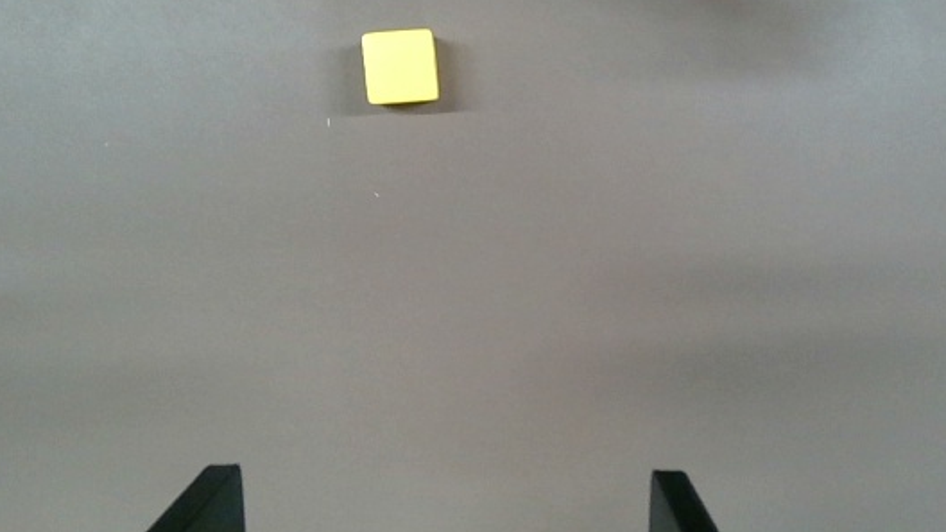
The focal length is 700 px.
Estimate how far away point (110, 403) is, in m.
0.58
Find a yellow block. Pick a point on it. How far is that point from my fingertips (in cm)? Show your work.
Where the fingertips would meet: pixel (453, 488), depth ≈ 16.4 cm
Yellow block: pixel (400, 70), depth ≈ 48.7 cm
Forward = object depth - fingertip depth = 48.7 - 16.4 = 32.3 cm
Right of the fingertips ≈ -5.8 cm
Down from the fingertips ≈ -17.6 cm
Straight-line distance = √(forward² + right² + down²) = √(32.3² + (-5.8)² + (-17.6)²) = 37.2 cm
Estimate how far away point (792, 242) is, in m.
0.58
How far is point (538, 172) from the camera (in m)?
0.56
